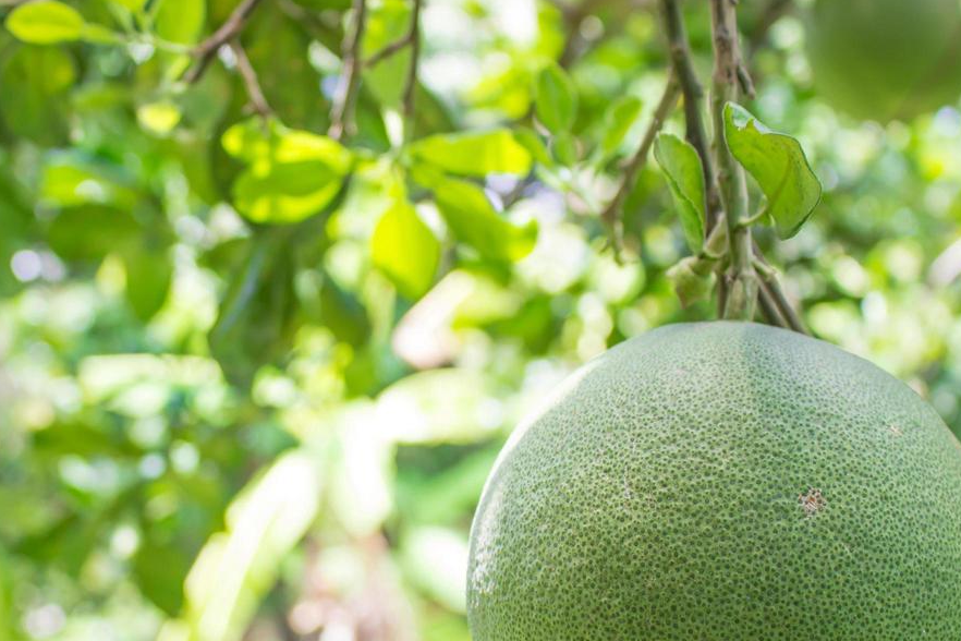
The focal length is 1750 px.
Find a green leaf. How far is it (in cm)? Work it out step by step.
Pixel: (775, 169)
Opposite edges: (731, 104), (806, 217)
Span in the image = √((806 − 731)² + (217 − 104)²) = 136 px
Real span ≈ 4.4 cm
Depth = focal length × real span ÷ span in the image = 1750 × 4.4 ÷ 136 = 56.6 cm
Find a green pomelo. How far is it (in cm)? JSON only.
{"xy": [738, 582], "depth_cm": 55.2}
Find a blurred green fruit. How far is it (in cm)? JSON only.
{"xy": [891, 38], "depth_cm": 114.7}
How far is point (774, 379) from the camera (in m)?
0.58
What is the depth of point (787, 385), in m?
0.58
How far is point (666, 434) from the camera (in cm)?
57.4
